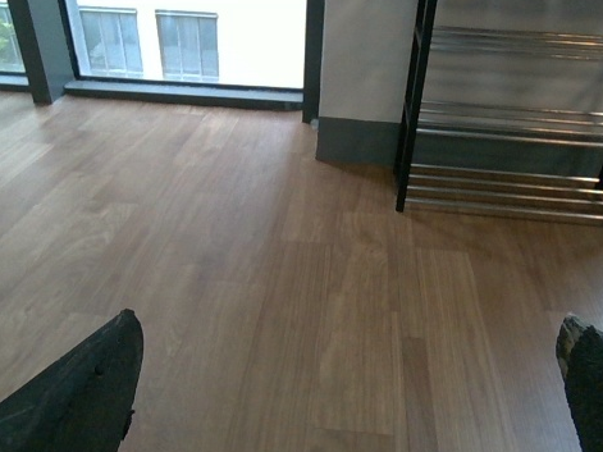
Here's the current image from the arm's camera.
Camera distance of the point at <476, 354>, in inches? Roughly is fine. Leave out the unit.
30
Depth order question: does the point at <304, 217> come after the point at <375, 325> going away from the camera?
Yes.
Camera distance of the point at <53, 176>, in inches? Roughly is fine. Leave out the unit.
50
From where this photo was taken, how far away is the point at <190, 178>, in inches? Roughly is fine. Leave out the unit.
49
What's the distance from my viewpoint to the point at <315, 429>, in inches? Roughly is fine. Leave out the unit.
26
